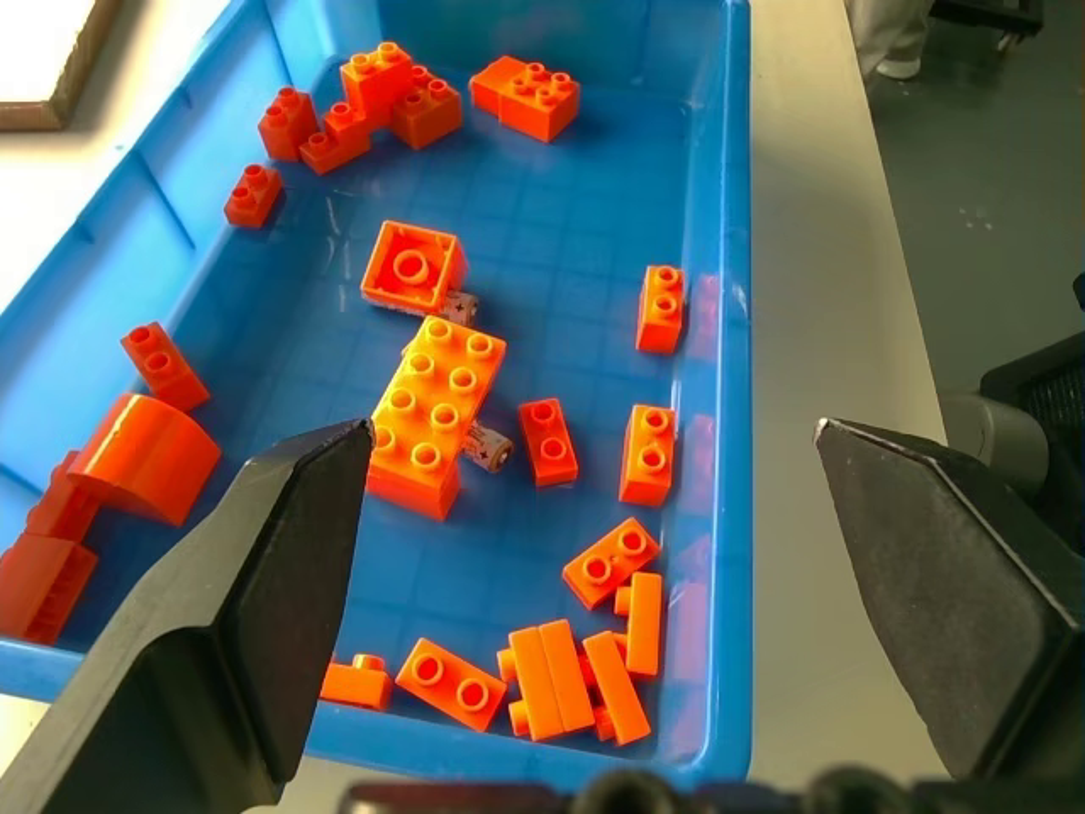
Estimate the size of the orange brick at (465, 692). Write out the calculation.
Actual size ≈ 2.9 cm
Edges: (408, 660), (496, 710)
Size in the image = sqrt((496 - 408)^2 + (710 - 660)^2) = 101 px
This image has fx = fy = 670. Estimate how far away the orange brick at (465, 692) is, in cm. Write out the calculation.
Depth = focal length * actual size / size in the image = 670 * 2.9 / 101 = 19.2 cm
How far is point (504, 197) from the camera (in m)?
0.30
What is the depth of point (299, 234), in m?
0.29
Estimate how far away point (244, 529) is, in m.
0.07
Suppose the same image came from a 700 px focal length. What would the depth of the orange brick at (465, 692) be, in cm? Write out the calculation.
Depth = focal length * actual size / size in the image = 700 * 2.9 / 101 = 20.1 cm
